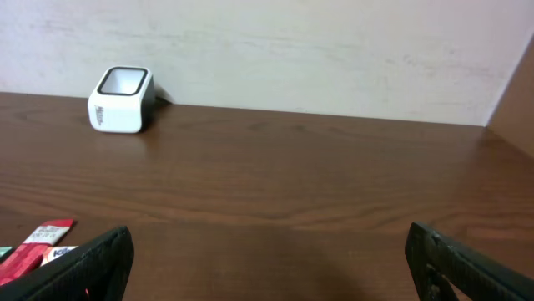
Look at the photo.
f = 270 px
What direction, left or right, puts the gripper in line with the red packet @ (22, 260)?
left
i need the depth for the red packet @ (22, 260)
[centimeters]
roughly 24.8 centimetres
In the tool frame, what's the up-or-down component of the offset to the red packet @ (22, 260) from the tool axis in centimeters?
down: 12.5 centimetres
